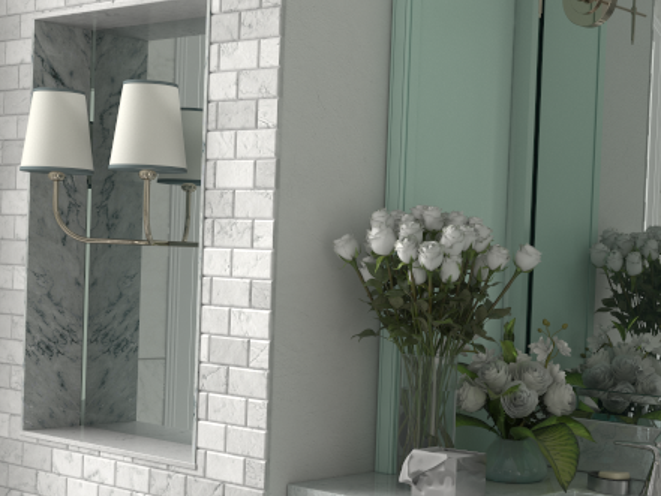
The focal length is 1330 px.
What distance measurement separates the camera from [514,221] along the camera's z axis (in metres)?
3.46

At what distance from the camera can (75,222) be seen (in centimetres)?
371

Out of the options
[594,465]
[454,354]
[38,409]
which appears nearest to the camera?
[454,354]

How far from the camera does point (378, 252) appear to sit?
9.55 feet

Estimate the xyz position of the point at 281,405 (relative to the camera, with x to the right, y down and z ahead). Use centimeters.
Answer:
(-11, 35, 299)

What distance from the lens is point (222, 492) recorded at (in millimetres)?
3050

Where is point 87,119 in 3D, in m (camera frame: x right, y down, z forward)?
(-0.61, -0.33, 3.47)

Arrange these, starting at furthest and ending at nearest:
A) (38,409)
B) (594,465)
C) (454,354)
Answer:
(38,409)
(594,465)
(454,354)

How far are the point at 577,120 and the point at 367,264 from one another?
0.76 m

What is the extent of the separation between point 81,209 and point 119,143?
2.00ft

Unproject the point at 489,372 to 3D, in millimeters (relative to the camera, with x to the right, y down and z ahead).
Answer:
(371, 291, 3079)

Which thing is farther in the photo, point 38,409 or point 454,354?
point 38,409

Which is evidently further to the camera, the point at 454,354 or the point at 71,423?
the point at 71,423

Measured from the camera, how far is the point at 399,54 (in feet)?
10.5

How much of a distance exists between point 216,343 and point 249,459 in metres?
0.28

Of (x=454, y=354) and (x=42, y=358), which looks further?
(x=42, y=358)

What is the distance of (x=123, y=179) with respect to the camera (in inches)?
143

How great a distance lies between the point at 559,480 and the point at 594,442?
363 millimetres

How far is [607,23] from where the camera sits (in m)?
3.30

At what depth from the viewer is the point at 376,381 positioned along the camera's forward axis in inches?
127

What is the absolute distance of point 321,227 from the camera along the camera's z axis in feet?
10.1

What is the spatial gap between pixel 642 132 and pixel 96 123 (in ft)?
4.87

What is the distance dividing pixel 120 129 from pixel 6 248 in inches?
27.5
